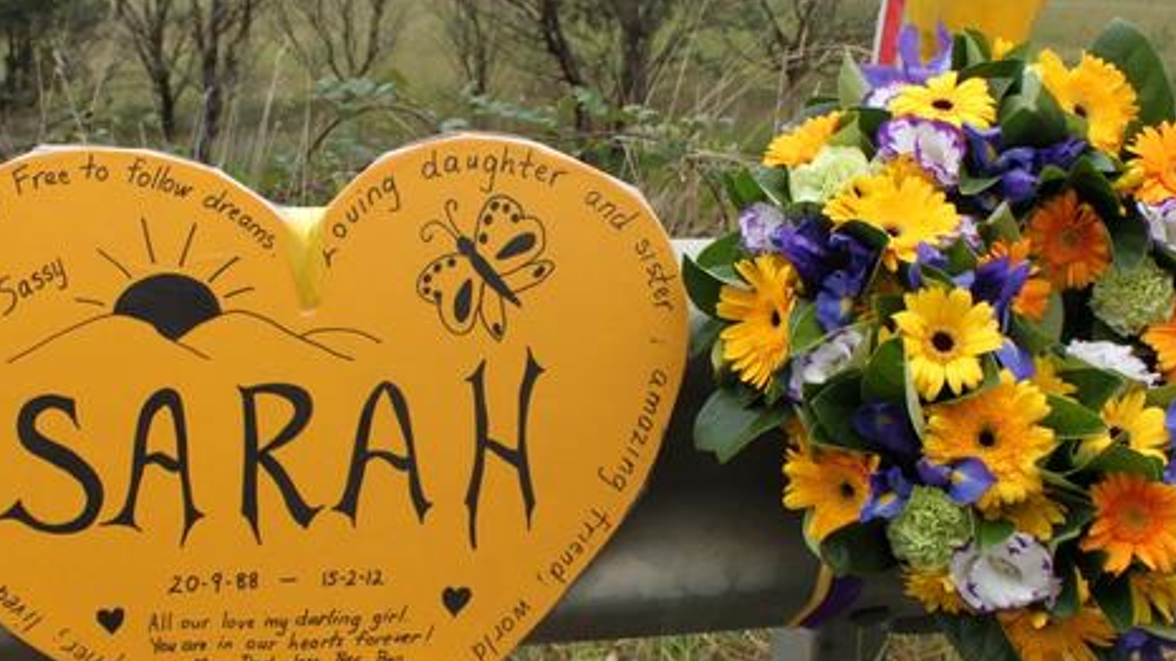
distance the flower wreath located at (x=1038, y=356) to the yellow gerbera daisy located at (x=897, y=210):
0.15 m
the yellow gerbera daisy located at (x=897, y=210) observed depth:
1.67 m
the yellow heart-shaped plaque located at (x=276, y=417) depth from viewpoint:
1.72 m
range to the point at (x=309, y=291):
1.72 m
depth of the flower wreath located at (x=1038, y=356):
1.67 m
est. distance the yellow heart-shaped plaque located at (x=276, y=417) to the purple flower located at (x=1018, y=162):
0.58 m
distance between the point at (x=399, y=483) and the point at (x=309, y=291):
0.16 m
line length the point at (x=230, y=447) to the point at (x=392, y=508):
0.13 m
